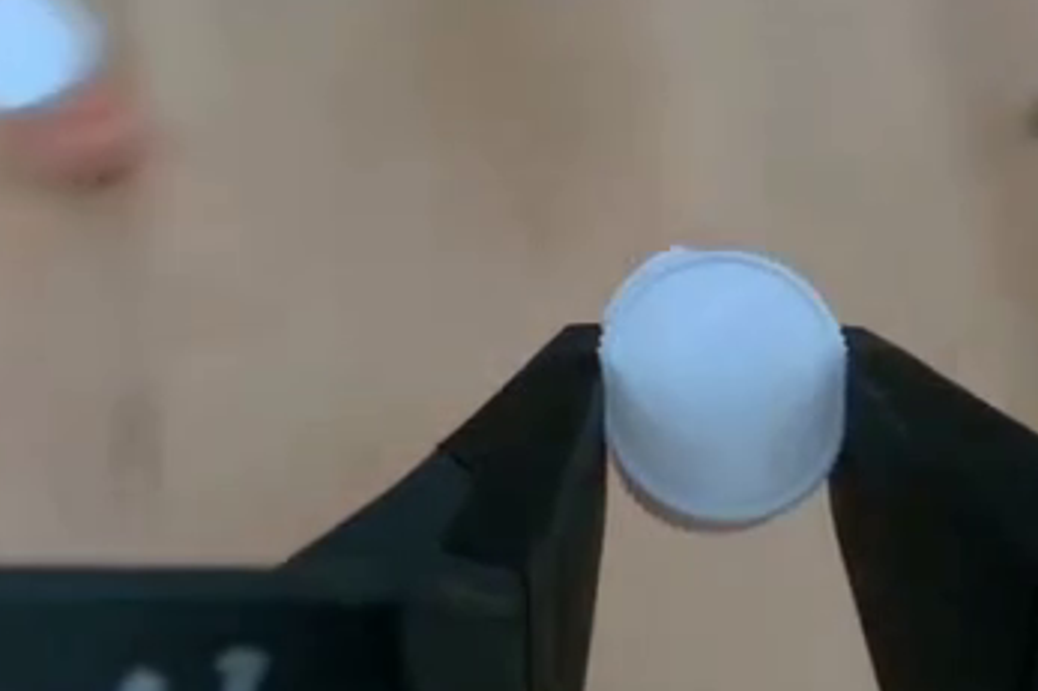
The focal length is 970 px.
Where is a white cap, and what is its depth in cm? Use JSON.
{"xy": [725, 351], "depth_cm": 9.5}
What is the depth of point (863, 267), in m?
0.29
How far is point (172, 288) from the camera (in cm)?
23.6
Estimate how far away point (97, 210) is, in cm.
23.6
